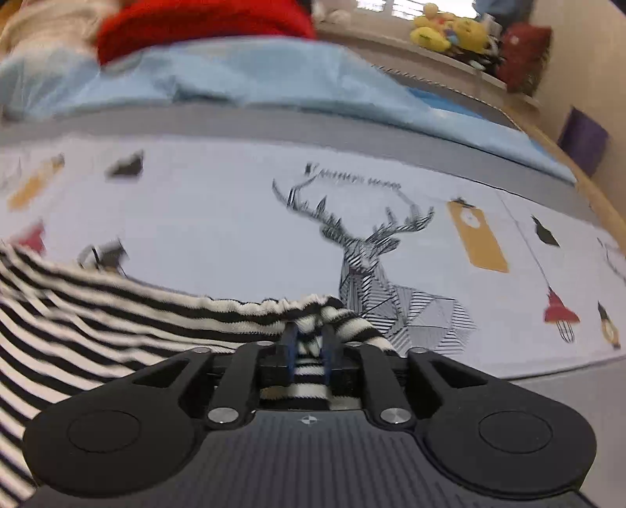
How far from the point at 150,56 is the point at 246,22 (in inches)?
8.95

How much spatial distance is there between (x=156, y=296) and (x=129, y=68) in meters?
0.664

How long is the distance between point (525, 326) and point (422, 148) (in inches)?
12.63

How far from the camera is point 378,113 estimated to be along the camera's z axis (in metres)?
0.475

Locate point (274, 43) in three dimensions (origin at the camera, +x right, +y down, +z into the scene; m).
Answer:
(-0.069, -0.426, 0.451)

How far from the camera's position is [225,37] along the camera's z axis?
18.10 inches

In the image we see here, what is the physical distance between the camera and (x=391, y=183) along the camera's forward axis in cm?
33.2

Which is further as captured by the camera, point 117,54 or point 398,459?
point 117,54

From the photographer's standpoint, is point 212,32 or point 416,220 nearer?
point 416,220

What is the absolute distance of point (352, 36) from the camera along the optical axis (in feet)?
2.702

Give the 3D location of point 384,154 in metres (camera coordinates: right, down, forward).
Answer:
(0.104, -0.151, 0.382)

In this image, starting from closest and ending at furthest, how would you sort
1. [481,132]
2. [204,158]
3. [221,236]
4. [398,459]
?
[398,459], [221,236], [204,158], [481,132]

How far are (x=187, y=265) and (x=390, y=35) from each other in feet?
3.709

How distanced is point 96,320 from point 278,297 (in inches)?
5.16

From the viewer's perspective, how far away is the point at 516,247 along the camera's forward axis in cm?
28.7

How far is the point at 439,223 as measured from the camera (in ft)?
0.957

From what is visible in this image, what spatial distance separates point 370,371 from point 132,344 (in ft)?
0.461

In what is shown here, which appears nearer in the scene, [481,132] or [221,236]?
[221,236]

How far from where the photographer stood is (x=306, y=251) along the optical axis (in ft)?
0.801

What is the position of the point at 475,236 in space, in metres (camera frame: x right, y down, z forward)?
(0.181, -0.029, 0.286)

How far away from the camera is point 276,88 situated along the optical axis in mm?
471

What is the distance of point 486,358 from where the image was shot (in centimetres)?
18.8

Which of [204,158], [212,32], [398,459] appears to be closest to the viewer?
[398,459]
